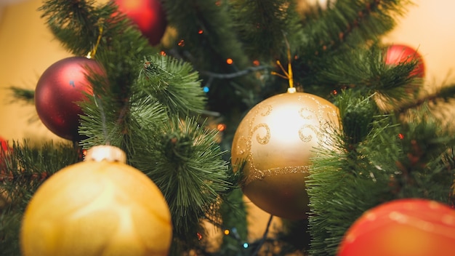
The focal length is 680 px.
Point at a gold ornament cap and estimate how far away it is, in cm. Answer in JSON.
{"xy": [105, 154], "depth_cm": 35.4}
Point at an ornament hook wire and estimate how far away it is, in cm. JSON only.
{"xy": [289, 70], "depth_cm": 50.4}
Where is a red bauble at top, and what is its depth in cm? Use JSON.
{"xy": [65, 94], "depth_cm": 45.1}
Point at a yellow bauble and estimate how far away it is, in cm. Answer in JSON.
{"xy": [282, 149], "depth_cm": 43.4}
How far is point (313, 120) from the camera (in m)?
0.439
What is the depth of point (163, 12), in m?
0.584
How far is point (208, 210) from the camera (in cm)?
44.2
